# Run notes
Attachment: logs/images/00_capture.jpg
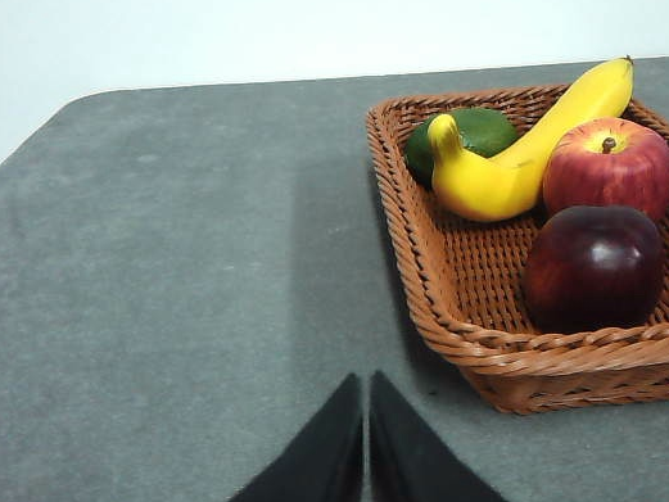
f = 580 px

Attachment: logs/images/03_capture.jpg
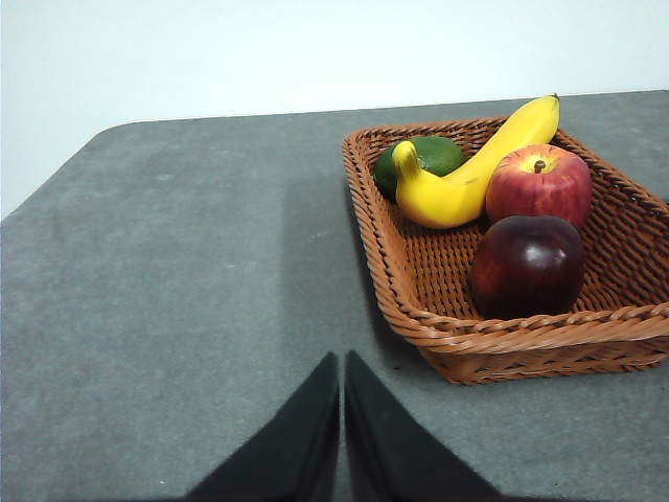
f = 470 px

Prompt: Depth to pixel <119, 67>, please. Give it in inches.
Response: 25 inches.

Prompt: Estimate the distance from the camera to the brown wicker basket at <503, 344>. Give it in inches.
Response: 8 inches.

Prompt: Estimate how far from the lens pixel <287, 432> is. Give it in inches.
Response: 3 inches.

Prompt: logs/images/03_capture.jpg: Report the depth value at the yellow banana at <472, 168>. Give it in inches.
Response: 15 inches.

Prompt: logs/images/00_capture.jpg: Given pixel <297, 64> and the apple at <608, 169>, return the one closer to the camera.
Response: The apple at <608, 169>.

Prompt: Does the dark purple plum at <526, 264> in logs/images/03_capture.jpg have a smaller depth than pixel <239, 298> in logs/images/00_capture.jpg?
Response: Yes.

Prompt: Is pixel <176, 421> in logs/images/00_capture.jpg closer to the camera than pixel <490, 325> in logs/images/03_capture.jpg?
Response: No.

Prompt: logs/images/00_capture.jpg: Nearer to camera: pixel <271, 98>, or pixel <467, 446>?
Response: Pixel <467, 446>.

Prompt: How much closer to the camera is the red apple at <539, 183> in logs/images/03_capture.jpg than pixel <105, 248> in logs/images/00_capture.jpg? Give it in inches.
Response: 4 inches.

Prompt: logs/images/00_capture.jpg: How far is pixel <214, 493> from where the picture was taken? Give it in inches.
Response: 9 inches.

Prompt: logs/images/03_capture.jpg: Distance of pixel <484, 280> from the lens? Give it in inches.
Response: 11 inches.

